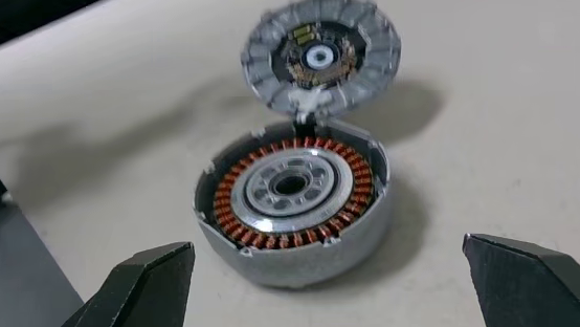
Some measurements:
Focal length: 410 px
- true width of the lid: 90 millimeters
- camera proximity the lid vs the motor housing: the motor housing
